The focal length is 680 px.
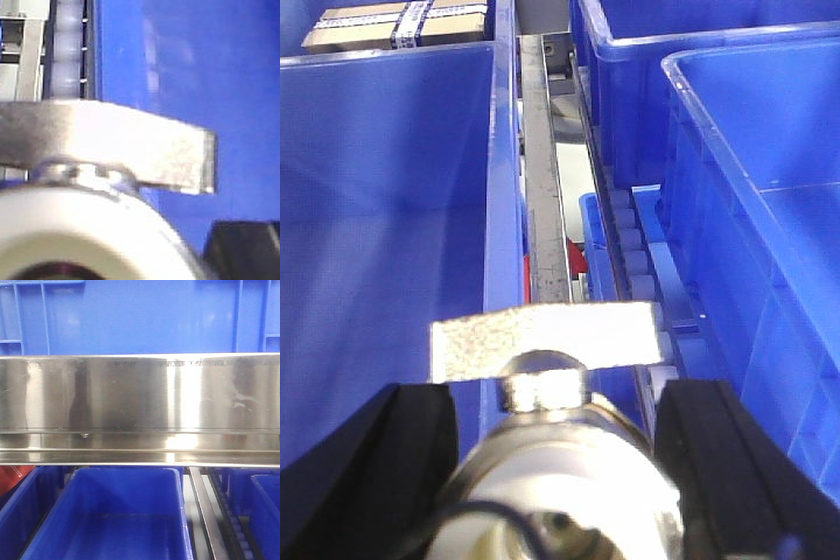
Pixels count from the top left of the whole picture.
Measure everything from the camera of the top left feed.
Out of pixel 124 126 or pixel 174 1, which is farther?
pixel 174 1

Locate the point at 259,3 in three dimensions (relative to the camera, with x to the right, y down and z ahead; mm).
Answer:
(94, -108, 545)

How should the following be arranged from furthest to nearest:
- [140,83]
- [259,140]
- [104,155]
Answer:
[259,140], [140,83], [104,155]

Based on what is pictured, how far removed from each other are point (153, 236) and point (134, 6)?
0.556 ft

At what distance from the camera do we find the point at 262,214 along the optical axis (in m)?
0.410

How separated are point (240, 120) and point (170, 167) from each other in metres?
0.358

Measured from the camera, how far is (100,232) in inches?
3.58

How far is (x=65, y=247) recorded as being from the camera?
92 mm

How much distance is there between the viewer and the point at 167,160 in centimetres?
11.6

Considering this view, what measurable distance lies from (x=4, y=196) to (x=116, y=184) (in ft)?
0.053

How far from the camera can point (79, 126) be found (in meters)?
0.114

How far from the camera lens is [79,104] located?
11.6 cm

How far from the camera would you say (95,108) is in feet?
0.380

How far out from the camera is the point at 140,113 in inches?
4.60

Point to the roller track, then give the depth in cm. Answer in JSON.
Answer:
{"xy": [69, 11], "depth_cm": 47.0}

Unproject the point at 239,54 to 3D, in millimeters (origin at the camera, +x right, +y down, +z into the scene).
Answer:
(72, -63, 508)

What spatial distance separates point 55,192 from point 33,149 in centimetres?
2.2

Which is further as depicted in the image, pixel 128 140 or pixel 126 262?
pixel 128 140
